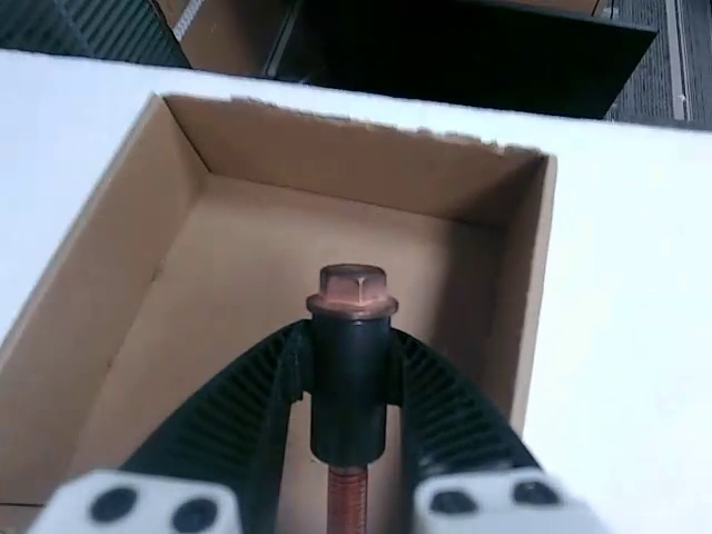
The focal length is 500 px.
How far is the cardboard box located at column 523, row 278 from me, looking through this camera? Approximately 17.1 centimeters.
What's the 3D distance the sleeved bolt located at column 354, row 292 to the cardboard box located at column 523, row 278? Approximately 7.6 centimeters.
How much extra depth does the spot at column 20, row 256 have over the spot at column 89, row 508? Approximately 17.3 centimeters.
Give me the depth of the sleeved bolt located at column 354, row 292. Approximately 11.9 centimeters.
